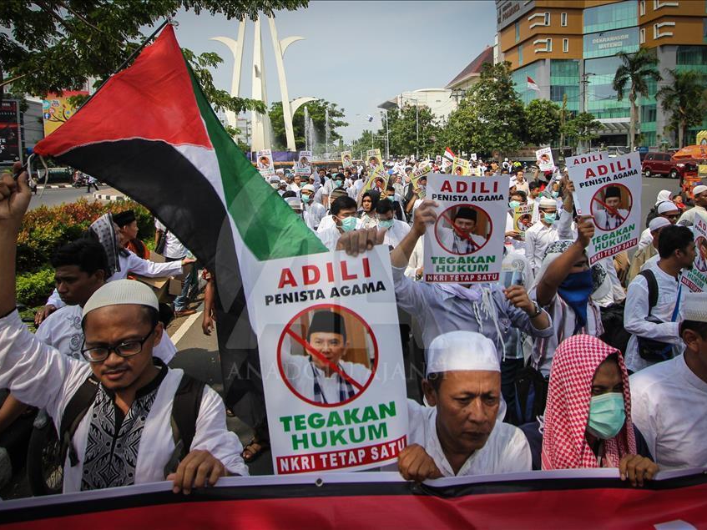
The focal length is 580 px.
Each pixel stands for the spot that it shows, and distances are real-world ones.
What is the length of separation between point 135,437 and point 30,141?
60.7m

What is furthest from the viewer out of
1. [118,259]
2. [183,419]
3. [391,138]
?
[391,138]

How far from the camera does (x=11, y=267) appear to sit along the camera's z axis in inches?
77.5

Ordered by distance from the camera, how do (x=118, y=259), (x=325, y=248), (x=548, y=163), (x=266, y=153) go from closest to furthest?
(x=325, y=248) < (x=118, y=259) < (x=548, y=163) < (x=266, y=153)

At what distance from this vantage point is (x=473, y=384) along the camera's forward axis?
7.03 feet

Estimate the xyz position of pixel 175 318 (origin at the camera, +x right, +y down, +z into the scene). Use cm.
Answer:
(-261, 78, 838)

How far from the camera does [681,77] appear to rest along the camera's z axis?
2227 inches

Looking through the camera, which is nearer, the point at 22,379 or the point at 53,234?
the point at 22,379

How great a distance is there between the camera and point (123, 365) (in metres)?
1.99

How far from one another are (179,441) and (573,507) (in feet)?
4.57

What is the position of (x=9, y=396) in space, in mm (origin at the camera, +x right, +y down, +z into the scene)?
(-1929, 739, 3181)

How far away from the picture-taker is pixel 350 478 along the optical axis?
1.94 m

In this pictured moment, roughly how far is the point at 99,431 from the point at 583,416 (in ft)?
5.87

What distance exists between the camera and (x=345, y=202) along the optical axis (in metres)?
6.81

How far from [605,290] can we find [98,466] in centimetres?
416

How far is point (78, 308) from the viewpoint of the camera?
10.7 feet

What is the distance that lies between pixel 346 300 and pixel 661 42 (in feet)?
271

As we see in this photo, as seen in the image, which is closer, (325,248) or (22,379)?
(22,379)

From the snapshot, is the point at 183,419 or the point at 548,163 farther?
the point at 548,163

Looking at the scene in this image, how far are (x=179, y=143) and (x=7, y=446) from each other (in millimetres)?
2707

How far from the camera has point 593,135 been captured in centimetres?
5458

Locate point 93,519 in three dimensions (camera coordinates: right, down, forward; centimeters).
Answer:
(-83, 81, 182)

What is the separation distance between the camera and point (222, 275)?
103 inches
